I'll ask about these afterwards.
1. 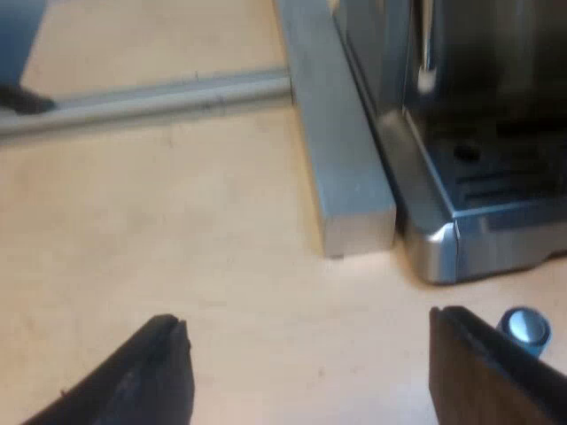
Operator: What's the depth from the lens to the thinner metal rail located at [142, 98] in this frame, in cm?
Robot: 50.0 centimetres
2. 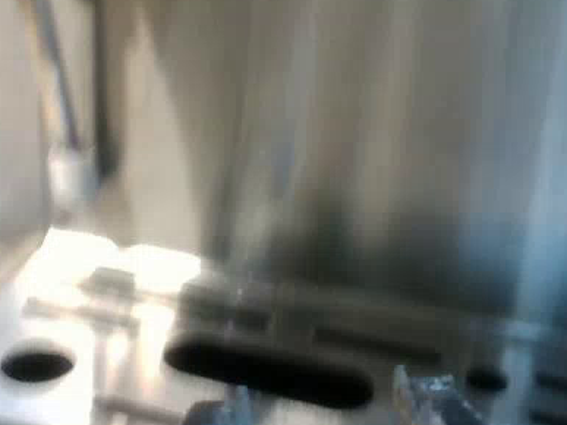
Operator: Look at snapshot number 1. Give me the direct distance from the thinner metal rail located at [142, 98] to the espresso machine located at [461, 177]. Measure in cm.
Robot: 29.8 centimetres
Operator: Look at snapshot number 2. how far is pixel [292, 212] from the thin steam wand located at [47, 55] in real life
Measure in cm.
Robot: 8.0 centimetres
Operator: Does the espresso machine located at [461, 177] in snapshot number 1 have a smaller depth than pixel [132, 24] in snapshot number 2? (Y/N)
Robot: N
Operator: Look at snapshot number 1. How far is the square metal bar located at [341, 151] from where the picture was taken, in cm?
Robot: 40.1 centimetres
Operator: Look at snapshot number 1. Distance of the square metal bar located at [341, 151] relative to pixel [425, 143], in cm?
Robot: 6.1 centimetres
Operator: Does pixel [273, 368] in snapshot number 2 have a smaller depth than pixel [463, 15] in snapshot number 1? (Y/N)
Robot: Y
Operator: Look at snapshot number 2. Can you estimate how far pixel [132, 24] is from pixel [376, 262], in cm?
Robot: 9.4 centimetres
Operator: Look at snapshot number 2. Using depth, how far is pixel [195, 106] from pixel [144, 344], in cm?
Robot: 6.8 centimetres
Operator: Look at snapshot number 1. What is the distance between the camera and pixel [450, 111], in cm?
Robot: 41.0 centimetres
